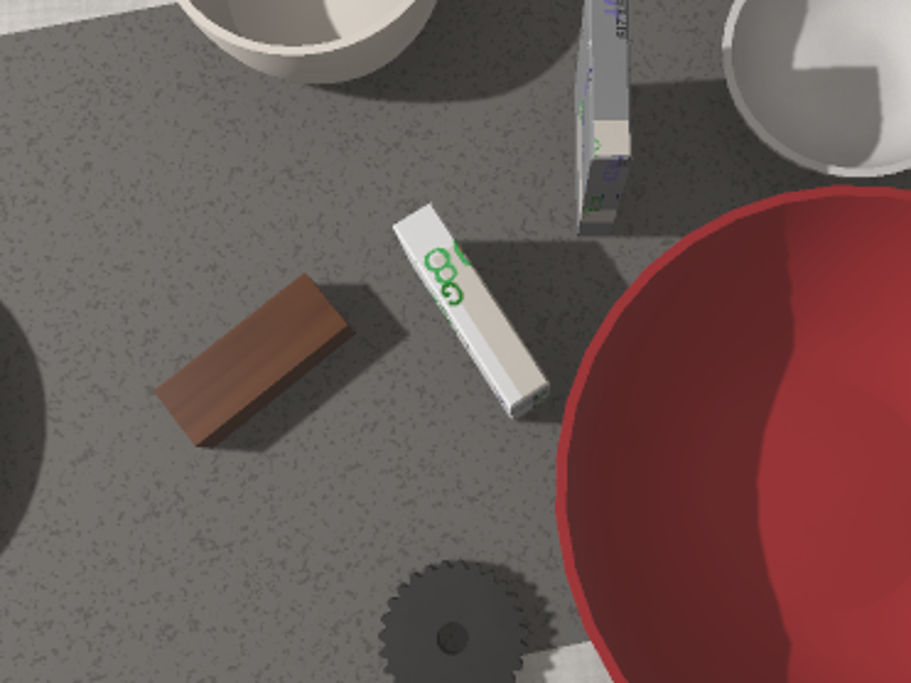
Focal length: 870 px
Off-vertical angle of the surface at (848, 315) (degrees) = 50 deg
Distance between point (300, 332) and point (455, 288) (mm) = 59 millimeters
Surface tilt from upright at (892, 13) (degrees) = 47 deg
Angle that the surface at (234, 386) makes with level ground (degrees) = 0 deg
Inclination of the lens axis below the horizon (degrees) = 79 deg
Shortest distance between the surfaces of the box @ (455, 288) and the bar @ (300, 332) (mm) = 29 millimeters
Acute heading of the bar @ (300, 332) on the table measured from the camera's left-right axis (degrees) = 39 deg
